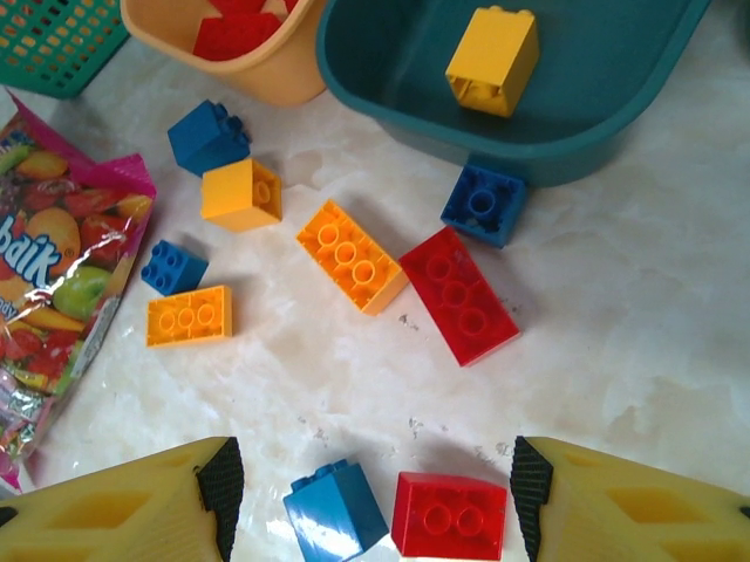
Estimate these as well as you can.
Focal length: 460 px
Q: Between the claim that the red lego @ 472,321 is further left than the blue lego @ 209,139 and the claim that the blue lego @ 209,139 is further left than the red lego @ 472,321, which is correct, the second claim or the first claim?
A: The second claim.
Q: After swapping the red lego @ 472,321 with the small blue four-stud plastic brick @ 334,514, is the small blue four-stud plastic brick @ 334,514 on the right or left side of the red lego @ 472,321, as seen by the camera?
A: Right.
Q: Annotating this image, I draw a line starting at the gripper and ending at the blue lego @ 209,139. Does it head left or right?
A: Left.
